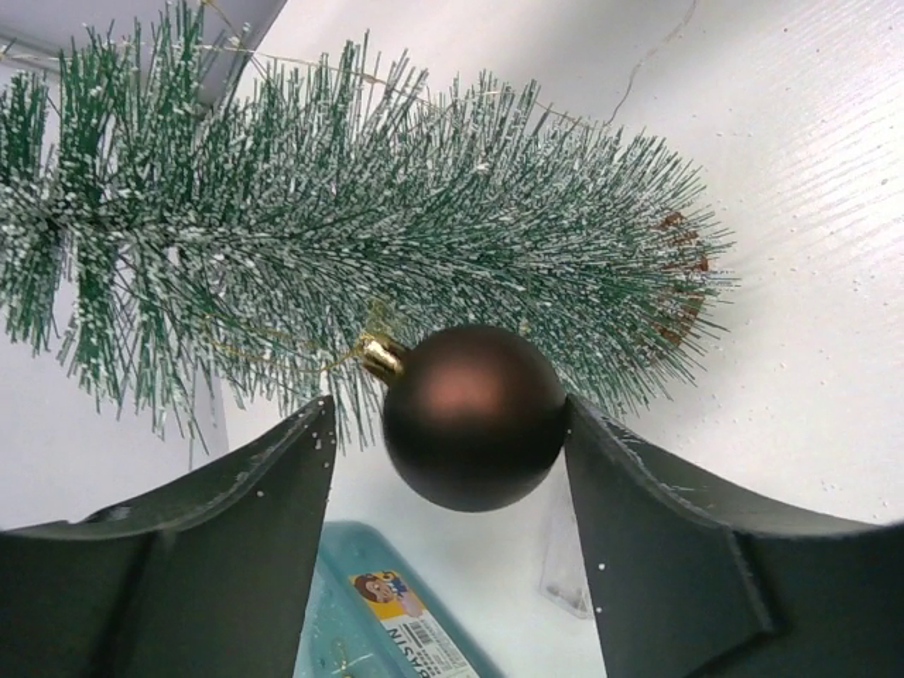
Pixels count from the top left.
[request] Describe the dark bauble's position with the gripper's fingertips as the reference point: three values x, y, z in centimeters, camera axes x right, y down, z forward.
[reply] 0.6, 0.0, -1.8
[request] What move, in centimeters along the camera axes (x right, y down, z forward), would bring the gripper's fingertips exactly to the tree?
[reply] -5.7, -4.5, -0.7
